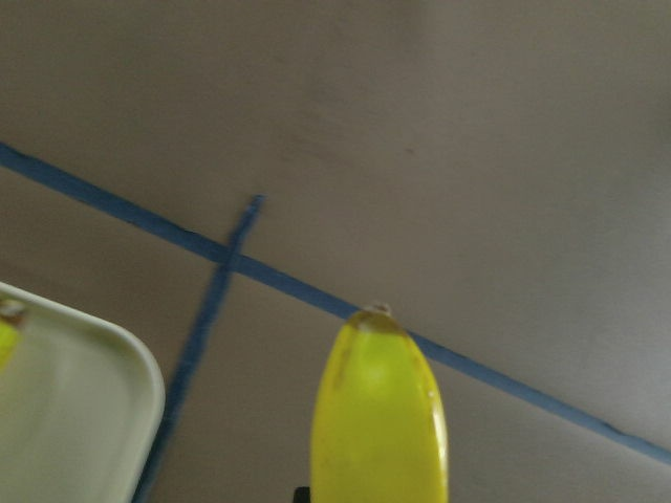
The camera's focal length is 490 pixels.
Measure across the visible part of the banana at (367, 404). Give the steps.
Actual size ≈ 3.9 cm
Opposite edges: (316, 404), (441, 404)
Apparent size = 441 − 316 = 125 px
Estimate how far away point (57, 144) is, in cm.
22.7
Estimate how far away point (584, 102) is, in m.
0.372
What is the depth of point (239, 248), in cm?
25.7
